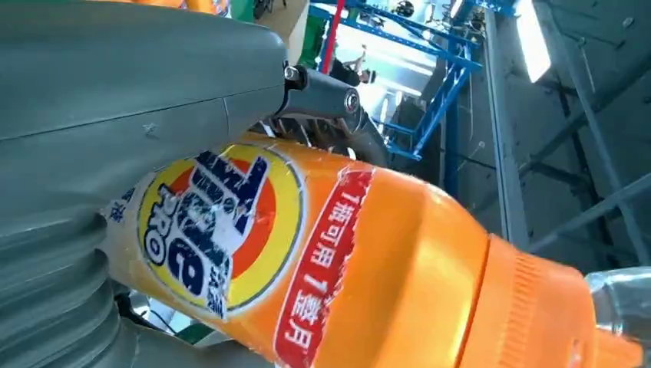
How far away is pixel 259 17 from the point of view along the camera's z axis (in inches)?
33.42
